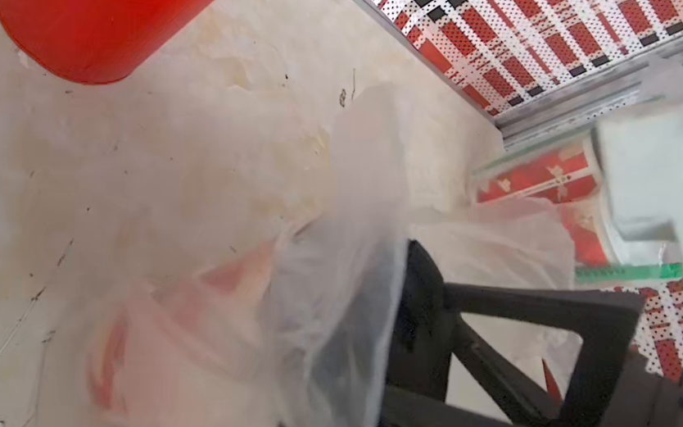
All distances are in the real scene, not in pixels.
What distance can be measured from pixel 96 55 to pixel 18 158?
0.227 feet

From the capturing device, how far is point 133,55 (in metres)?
0.325

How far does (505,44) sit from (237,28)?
0.471m

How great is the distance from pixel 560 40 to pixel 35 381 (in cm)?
74.5

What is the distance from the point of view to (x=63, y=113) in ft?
1.061

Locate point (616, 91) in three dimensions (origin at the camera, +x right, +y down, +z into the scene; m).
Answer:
(0.404, -0.173, 0.815)

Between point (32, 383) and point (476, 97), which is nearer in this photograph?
point (32, 383)

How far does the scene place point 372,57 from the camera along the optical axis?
630mm

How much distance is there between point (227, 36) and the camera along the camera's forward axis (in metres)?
0.451

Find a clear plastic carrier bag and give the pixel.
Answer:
[342,299]

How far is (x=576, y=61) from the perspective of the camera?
31.99 inches

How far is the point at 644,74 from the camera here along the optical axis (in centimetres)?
79.1

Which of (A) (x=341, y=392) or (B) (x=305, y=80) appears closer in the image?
(A) (x=341, y=392)

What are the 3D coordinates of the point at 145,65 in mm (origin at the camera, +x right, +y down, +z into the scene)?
(-140, -100, 378)

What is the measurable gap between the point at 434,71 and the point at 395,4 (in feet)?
0.415

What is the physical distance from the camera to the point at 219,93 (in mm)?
428

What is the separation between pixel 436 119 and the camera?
0.718m
